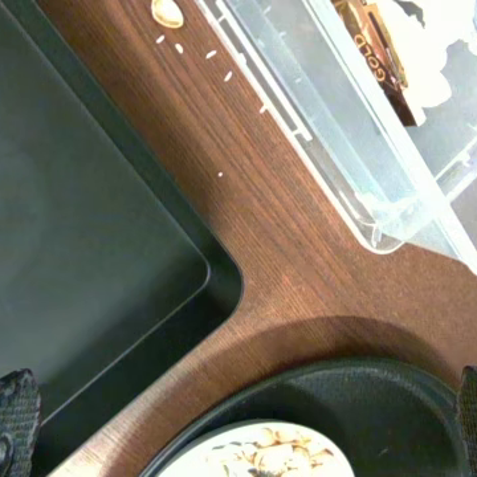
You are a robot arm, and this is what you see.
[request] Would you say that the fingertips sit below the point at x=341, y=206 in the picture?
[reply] Yes.
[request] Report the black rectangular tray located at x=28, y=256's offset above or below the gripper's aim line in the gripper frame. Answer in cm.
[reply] Move the gripper 4.6 cm down.
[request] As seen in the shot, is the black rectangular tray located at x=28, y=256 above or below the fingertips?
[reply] The black rectangular tray located at x=28, y=256 appears above the fingertips in the shot.
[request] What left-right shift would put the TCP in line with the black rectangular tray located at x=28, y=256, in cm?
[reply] Best guess: 12.9 cm to the left.
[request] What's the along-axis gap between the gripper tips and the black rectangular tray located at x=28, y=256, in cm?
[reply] Roughly 14.7 cm.
